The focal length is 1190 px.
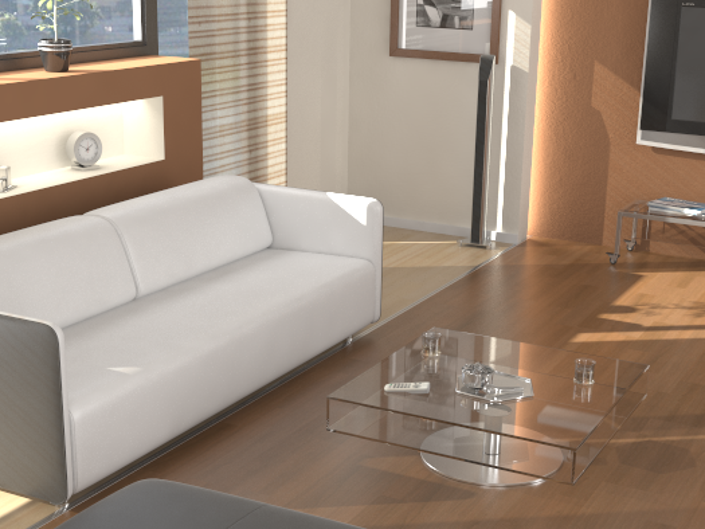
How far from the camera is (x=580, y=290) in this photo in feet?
21.4

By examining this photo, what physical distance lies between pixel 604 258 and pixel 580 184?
0.56m

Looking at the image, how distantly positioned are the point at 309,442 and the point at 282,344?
56 centimetres

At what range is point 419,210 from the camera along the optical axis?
780 cm

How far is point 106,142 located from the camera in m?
6.00

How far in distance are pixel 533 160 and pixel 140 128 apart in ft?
8.91

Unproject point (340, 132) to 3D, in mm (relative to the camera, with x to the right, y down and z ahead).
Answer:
(-77, -861, 7827)

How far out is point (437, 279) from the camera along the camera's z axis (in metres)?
6.67

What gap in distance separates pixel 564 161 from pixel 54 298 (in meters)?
3.97

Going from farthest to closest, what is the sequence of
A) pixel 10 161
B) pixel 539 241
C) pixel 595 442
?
pixel 539 241 → pixel 10 161 → pixel 595 442

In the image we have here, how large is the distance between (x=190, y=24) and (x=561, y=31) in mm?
2419

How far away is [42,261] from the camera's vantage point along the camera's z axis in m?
4.49

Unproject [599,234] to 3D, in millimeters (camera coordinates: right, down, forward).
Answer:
(1567, -191, 7512)

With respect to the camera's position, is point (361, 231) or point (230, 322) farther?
point (361, 231)

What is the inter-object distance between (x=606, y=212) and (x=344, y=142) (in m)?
1.77

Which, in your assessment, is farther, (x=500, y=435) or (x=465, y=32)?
(x=465, y=32)

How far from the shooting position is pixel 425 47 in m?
7.52

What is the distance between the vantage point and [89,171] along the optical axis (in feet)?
18.6

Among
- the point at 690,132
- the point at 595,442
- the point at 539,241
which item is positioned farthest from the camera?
the point at 539,241

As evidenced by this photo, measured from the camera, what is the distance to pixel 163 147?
6.01 meters

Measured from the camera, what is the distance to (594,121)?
7.37m

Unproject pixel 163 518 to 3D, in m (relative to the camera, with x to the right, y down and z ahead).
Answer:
(-0.50, 0.67, 3.11)

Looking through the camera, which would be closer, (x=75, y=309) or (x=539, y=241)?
(x=75, y=309)
